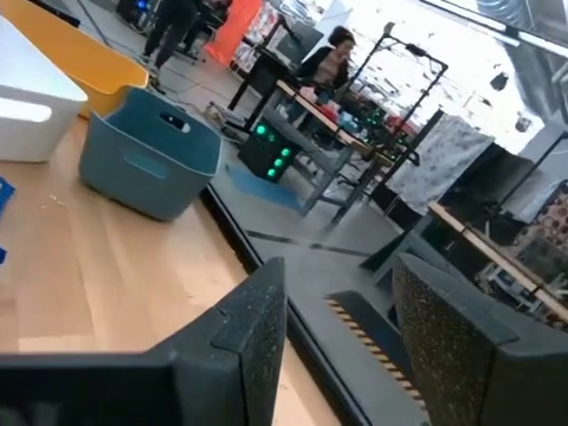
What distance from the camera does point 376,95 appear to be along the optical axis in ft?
11.033

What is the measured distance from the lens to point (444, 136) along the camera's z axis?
2.742m

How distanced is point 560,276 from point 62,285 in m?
2.642

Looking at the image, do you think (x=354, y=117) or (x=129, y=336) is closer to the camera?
(x=129, y=336)

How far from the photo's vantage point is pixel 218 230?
513 mm

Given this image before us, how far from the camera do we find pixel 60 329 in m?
0.265

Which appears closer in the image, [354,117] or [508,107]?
[354,117]

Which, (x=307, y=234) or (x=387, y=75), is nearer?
(x=307, y=234)

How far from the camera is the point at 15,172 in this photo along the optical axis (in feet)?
1.215

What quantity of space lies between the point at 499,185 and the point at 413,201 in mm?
573

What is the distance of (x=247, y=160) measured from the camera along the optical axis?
3332 millimetres

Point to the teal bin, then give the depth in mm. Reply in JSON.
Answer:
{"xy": [149, 154], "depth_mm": 388}

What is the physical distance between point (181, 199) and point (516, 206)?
2564 millimetres

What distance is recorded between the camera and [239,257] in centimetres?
48.0

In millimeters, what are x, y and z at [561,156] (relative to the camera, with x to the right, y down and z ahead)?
(2471, -501, 3285)

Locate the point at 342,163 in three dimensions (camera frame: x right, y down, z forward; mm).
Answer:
(441, -368, 2848)

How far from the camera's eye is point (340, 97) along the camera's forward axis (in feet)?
9.975

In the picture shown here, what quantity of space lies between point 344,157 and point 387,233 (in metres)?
1.613
